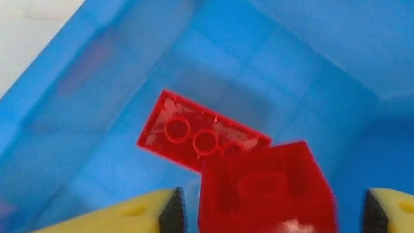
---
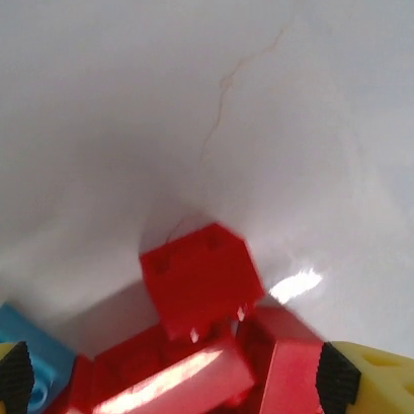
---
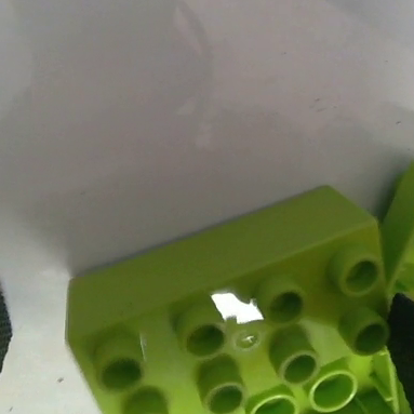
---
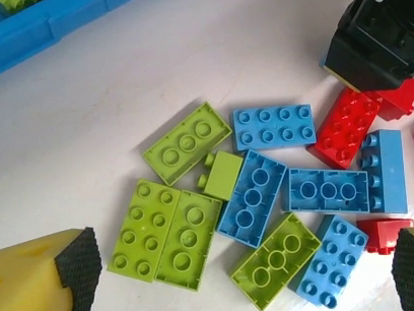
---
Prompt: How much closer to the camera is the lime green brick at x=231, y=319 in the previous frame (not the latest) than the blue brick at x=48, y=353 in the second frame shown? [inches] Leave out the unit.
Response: 1.9

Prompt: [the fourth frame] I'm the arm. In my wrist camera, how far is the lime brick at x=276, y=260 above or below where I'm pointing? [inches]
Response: 6.1 down

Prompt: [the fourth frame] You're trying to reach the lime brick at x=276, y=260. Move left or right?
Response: right

